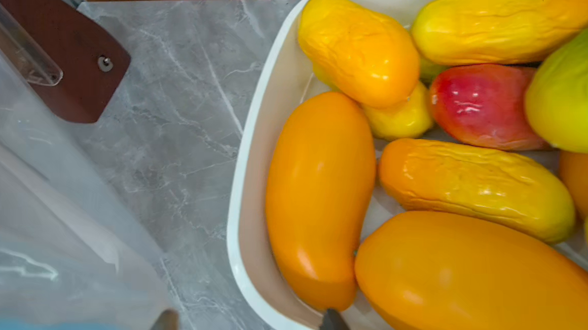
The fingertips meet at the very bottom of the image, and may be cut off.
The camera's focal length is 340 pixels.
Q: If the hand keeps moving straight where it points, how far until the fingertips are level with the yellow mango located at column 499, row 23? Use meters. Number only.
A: 0.171
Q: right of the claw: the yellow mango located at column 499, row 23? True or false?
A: True
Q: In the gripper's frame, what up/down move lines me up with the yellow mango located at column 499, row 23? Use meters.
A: 0.048 up
